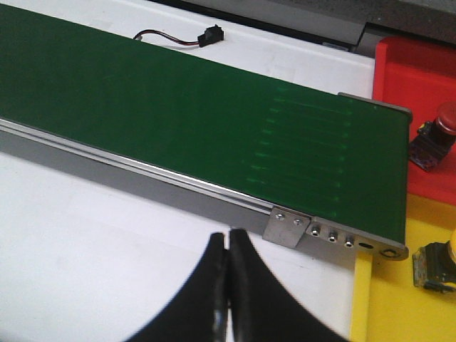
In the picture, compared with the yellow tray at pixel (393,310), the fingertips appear higher.
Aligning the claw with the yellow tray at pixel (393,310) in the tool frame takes 14.8 centimetres to the right and 16.7 centimetres down.
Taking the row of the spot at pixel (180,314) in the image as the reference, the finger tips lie above it.
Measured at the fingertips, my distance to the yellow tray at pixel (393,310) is 27.2 centimetres.
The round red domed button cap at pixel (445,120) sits 33.0 centimetres from the gripper's fingertips.
